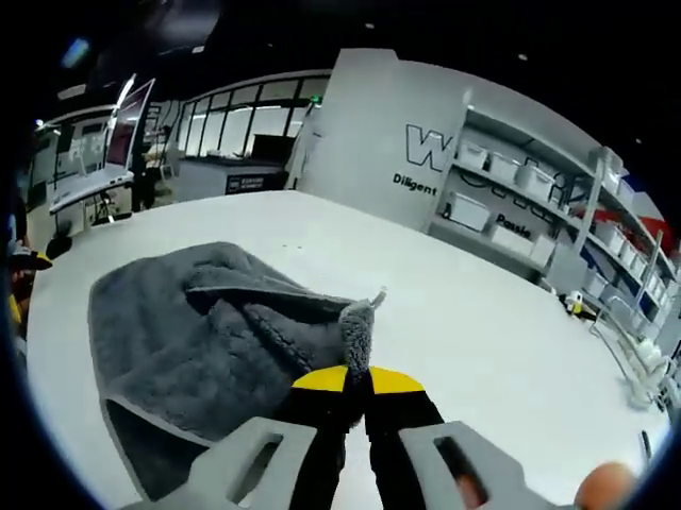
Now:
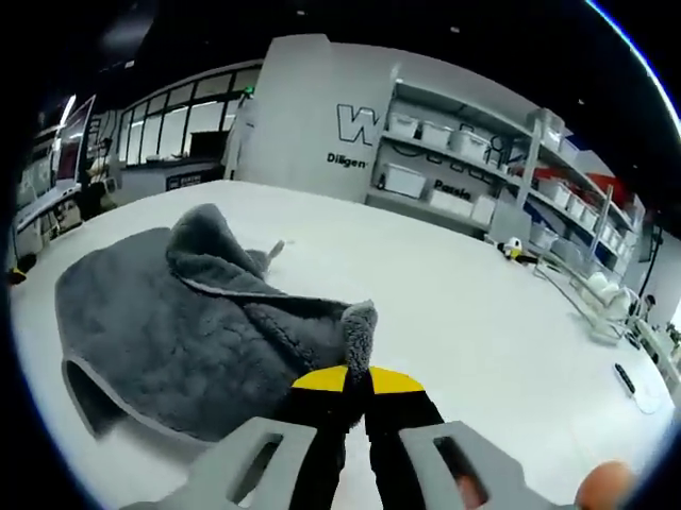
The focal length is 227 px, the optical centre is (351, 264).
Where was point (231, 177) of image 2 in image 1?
[294, 186]
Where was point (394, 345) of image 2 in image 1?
[493, 421]
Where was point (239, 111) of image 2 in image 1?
[307, 119]
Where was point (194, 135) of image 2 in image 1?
[257, 137]
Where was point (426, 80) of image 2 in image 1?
[494, 108]
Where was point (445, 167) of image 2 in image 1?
[508, 201]
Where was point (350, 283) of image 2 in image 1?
[452, 347]
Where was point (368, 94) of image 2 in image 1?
[438, 117]
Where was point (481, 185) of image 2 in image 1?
[541, 224]
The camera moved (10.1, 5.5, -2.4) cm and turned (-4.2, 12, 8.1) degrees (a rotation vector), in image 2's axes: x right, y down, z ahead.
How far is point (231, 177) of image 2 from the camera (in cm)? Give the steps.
In image 1: (294, 186)
Lens distortion: too large to triangulate
Depth: about 229.3 cm
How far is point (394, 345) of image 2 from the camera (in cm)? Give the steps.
In image 1: (493, 421)
Lens distortion: too large to triangulate
Depth: about 25.1 cm
